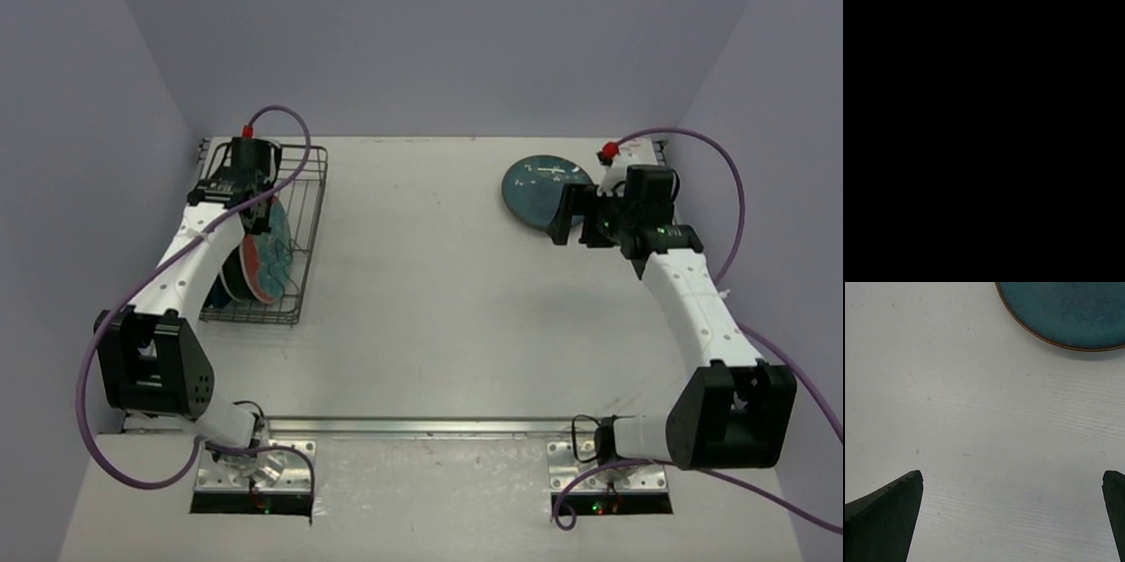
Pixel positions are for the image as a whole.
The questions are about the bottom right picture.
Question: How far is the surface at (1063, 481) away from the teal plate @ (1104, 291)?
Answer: 20.0 cm.

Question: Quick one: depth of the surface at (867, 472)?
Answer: 38.7 cm.

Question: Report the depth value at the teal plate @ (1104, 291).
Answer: 30.0 cm.

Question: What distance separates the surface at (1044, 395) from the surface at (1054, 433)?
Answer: 4.3 cm.

